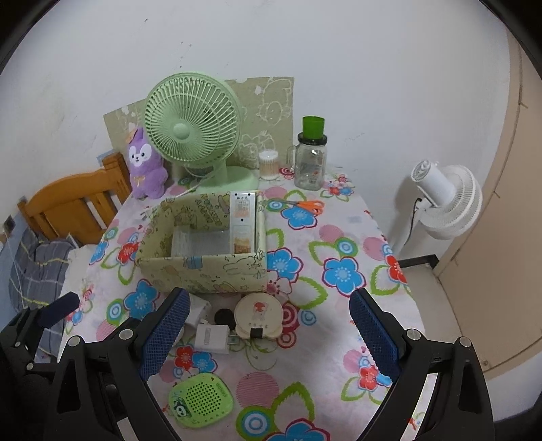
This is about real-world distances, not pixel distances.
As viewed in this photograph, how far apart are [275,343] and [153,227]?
27.2 cm

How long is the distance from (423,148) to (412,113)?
0.159 m

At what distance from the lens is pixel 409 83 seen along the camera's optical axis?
0.419 metres

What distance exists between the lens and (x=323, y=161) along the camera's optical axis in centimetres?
47.7

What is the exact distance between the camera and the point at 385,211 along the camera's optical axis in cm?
79.6

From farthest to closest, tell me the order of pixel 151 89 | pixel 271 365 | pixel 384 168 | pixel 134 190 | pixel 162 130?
pixel 384 168
pixel 134 190
pixel 151 89
pixel 162 130
pixel 271 365

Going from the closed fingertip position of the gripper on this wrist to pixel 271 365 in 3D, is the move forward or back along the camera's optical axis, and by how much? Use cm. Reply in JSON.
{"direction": "forward", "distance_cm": 11.8}

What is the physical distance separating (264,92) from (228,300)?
20.18 inches

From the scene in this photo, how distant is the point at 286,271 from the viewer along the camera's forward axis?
0.360 metres

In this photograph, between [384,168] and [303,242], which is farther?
[384,168]

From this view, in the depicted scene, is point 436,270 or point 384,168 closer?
point 384,168

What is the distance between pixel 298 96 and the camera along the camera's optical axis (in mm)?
484

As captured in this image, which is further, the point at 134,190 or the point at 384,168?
the point at 384,168

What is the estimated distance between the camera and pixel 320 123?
0.414 meters

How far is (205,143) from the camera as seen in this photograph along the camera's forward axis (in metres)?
0.354

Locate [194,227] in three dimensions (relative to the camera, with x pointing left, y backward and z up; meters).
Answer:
(0.154, -0.410, 0.010)

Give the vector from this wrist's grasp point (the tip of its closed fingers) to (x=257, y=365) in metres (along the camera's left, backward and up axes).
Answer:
(0.018, -0.118, -0.148)

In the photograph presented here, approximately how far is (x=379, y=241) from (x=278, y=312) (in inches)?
10.31

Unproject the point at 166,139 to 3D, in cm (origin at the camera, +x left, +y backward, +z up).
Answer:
(20.5, -34.7, 18.4)

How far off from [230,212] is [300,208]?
7.56 inches

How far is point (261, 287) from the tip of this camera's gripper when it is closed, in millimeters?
193

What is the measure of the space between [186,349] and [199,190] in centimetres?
40.0

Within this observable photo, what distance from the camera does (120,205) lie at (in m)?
0.666

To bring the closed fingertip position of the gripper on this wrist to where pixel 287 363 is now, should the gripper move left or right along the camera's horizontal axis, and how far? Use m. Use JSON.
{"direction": "right", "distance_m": 0.023}

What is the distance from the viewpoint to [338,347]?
25.7 centimetres

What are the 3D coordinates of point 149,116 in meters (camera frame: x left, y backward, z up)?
(0.240, -0.320, 0.231)

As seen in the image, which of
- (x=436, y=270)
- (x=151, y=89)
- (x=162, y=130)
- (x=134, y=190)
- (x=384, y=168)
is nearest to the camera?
(x=162, y=130)
